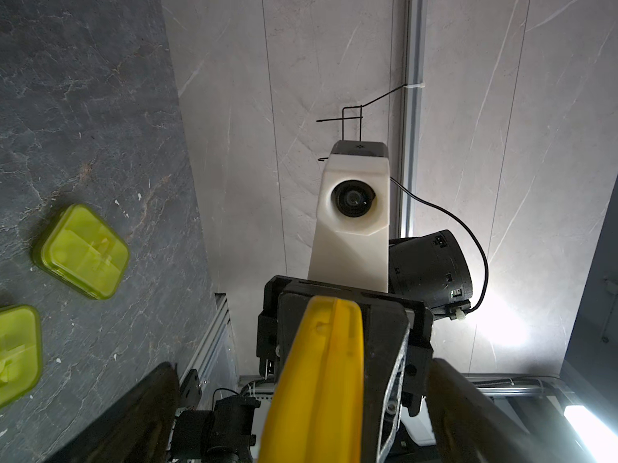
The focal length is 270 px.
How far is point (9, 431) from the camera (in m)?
0.226
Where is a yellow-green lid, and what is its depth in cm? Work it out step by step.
Location: (83, 251)
Edges: (51, 227), (121, 279)
Apparent size = sqrt((121 - 51)^2 + (279 - 227)^2) = 87 px
True size: about 9.1 cm
Depth = focal length * true size / apparent size = 270 * 9.1 / 87 = 28.2 cm
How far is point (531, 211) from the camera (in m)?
0.623
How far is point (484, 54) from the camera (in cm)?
53.3
